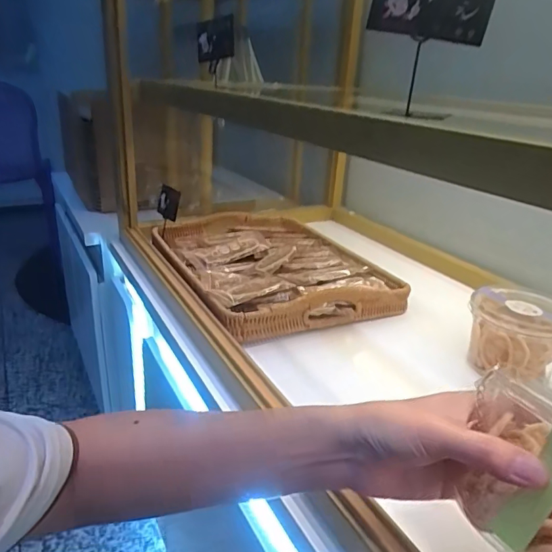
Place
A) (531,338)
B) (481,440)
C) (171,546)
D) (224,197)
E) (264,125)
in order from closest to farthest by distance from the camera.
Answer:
(481,440)
(264,125)
(531,338)
(171,546)
(224,197)

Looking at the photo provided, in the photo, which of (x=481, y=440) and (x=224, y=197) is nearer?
(x=481, y=440)

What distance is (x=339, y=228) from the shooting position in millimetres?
1109

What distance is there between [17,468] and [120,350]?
2.859 feet

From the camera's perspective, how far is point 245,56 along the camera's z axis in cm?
91.1

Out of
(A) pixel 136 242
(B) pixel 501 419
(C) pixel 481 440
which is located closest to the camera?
(C) pixel 481 440

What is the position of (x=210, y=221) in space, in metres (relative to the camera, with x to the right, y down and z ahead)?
(-0.129, -0.107, 0.937)

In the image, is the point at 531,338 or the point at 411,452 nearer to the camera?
the point at 411,452

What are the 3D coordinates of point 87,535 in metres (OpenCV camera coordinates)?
(-0.408, 0.561, 1.029)

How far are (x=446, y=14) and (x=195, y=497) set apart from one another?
412 millimetres

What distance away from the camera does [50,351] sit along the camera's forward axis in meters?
1.69

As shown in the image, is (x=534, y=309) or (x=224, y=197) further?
(x=224, y=197)

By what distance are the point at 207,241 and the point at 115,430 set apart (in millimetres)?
564

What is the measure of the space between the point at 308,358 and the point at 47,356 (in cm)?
136.2

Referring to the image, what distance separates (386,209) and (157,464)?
0.85 m

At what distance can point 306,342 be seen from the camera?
63.2 cm

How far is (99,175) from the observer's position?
1.12m

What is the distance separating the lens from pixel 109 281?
40.31 inches

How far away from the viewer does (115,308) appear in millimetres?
1067

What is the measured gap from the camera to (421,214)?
103.3cm

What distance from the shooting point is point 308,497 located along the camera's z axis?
0.36m

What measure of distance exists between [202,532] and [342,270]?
67.1cm

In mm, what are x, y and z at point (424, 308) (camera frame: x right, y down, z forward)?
(240, 53, 770)
